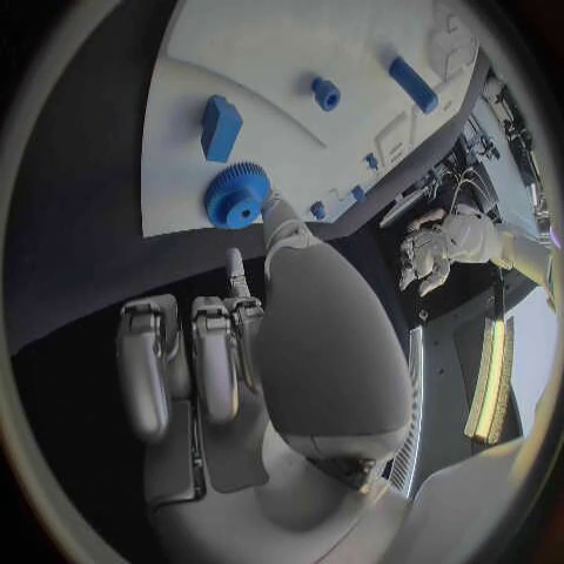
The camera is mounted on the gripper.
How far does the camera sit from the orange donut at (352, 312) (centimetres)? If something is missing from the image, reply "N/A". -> N/A
Are the camera and the point at (252, 149) separated by more than 5 cm? -> yes
Estimate depth: the blue block at (220, 126). I need it in centimetres. If something is missing from the image, reply "N/A". -> 5.5
